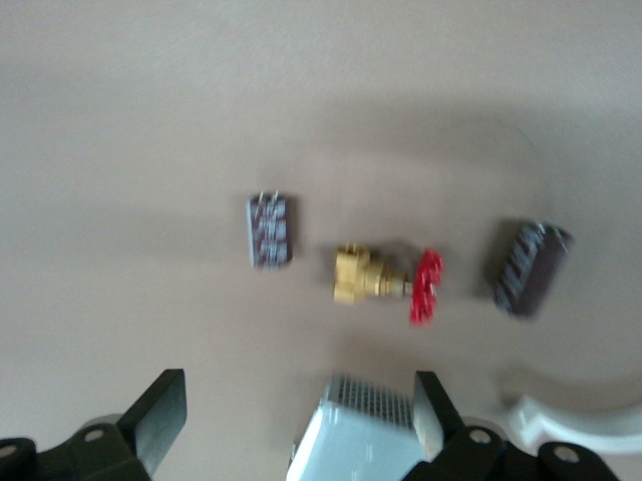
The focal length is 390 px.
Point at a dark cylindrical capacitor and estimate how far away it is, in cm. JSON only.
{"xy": [540, 248], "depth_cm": 24.5}
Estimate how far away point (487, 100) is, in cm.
23.8
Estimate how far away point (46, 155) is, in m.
0.283
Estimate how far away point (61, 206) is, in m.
0.298
